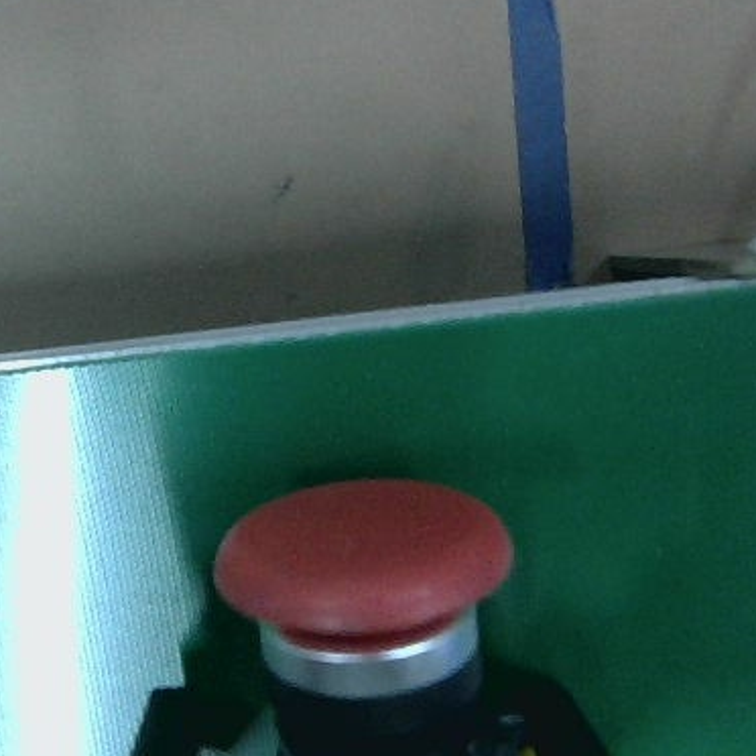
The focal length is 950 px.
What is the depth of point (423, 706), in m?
0.12
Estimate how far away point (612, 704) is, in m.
0.15
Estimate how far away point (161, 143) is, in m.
0.21
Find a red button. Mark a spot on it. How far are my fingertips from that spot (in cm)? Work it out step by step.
Where the fingertips would meet: at (354, 738), depth ≈ 16.0 cm
Red button: at (364, 561), depth ≈ 12.4 cm
Ahead = object depth - fingertip depth = 12.4 - 16.0 = -3.6 cm
Right of the fingertips ≈ -0.1 cm
Down from the fingertips ≈ -3.6 cm
Straight-line distance = sqrt(ahead^2 + right^2 + down^2) = sqrt((-3.6)^2 + (-0.1)^2 + (-3.6)^2) = 5.1 cm
